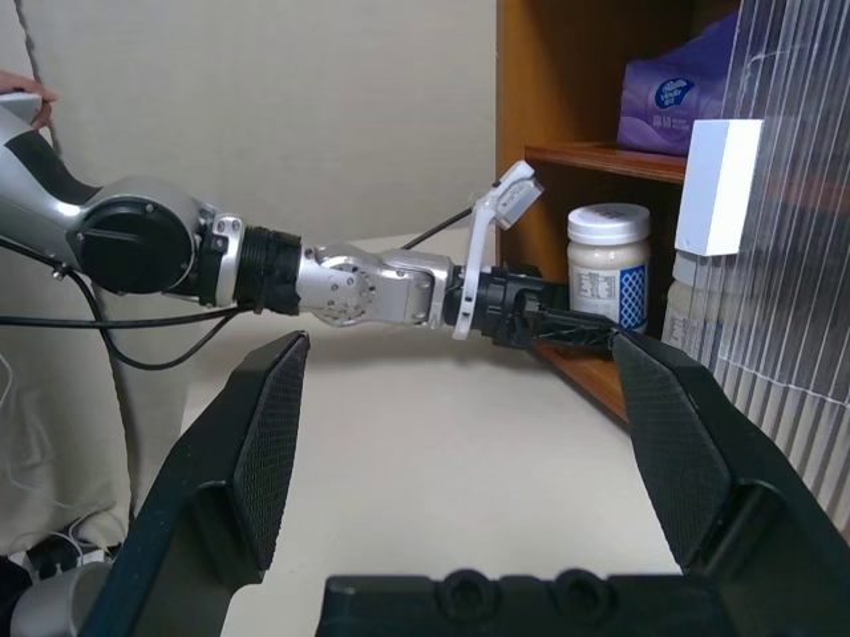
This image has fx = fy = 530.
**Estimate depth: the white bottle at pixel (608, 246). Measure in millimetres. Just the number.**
327

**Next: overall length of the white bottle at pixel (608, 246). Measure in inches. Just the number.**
3.0

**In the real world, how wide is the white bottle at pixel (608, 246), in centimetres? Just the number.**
4.8

